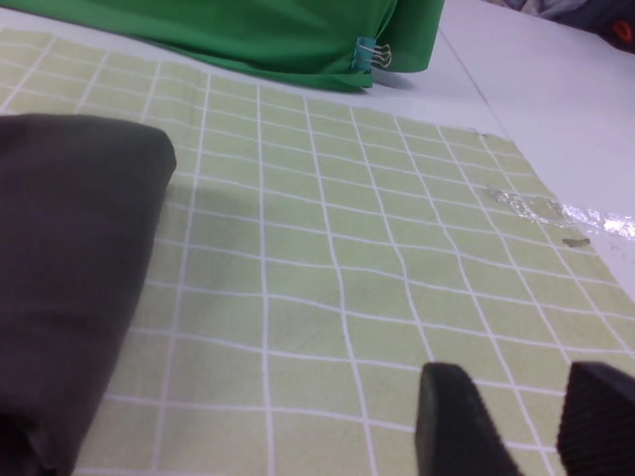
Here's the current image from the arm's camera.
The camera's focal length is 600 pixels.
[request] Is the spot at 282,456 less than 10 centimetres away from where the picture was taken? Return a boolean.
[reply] False
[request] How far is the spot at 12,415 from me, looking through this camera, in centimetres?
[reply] 22.5 centimetres.
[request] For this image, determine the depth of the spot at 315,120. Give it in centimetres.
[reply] 58.5 centimetres.
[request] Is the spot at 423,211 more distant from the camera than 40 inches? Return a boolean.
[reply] False
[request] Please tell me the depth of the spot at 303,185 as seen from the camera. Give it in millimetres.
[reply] 483 millimetres.
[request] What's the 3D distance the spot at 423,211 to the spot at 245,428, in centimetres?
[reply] 27.2 centimetres.
